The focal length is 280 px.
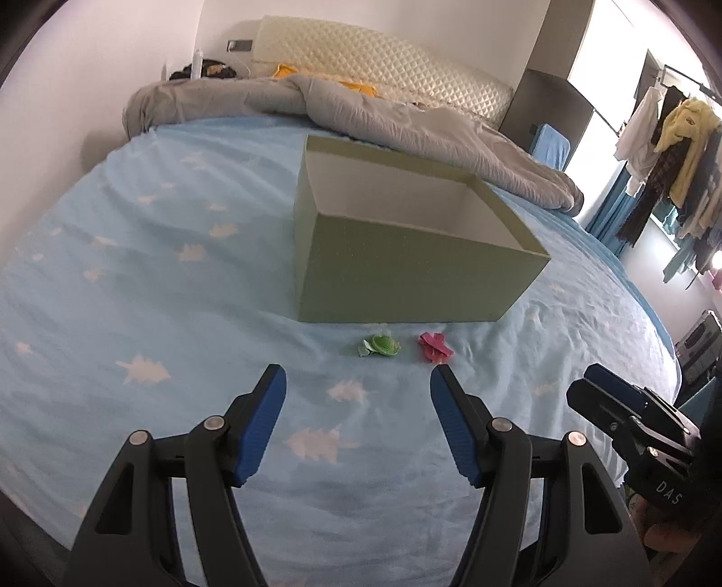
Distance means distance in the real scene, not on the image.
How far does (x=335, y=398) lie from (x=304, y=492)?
73 mm

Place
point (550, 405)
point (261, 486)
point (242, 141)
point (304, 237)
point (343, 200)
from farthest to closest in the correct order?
point (242, 141)
point (343, 200)
point (550, 405)
point (304, 237)
point (261, 486)

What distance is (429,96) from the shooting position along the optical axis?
138.9 centimetres

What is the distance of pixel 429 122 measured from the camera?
2.757 ft

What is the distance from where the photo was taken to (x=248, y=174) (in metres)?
0.389

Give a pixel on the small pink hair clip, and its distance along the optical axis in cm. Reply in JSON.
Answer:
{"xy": [434, 346], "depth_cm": 23.8}

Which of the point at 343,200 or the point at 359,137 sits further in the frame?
the point at 359,137

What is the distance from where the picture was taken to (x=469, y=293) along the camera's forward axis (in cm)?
24.0

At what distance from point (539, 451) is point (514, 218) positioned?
0.958 feet

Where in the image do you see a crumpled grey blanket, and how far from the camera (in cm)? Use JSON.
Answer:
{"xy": [361, 113], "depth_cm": 61.2}

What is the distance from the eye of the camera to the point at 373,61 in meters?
1.215

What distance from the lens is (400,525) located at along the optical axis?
13.4 centimetres

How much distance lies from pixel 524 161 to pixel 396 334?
1.036 m

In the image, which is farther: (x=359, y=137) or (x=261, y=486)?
(x=359, y=137)

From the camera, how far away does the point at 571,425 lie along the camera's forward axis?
21.4 centimetres

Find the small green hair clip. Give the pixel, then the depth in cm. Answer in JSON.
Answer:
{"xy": [381, 345], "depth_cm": 22.7}

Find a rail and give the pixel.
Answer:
(683, 76)

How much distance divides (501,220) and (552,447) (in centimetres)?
30.3

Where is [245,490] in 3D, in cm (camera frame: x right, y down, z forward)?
(-6.8, 11.7, 12.9)

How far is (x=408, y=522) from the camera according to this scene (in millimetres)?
137

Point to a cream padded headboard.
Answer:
[383,58]

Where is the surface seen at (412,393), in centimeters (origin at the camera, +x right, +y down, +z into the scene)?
(4.4, 7.7, 21.0)
